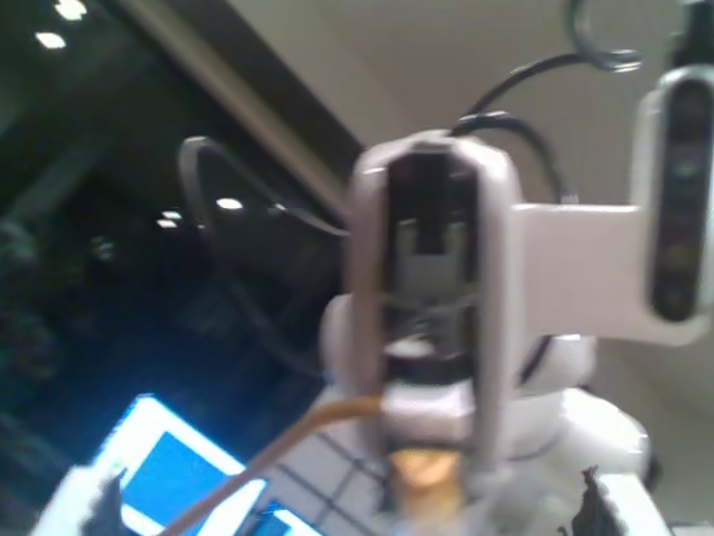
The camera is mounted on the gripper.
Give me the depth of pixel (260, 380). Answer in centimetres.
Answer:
The distance between the lens and pixel (260, 380) is 302.6 cm.
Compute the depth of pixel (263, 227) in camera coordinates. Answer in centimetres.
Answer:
In this image, the depth of pixel (263, 227) is roughly 296.6 cm.
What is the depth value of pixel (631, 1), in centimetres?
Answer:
The distance from the camera to pixel (631, 1) is 179.0 cm.
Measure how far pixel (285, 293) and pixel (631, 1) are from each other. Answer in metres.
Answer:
The vector from pixel (285, 293) to pixel (631, 1) has a length of 1.668 m.
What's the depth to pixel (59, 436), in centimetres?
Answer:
From the lens, pixel (59, 436) is about 264.1 cm away.
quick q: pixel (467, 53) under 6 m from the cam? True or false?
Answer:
True
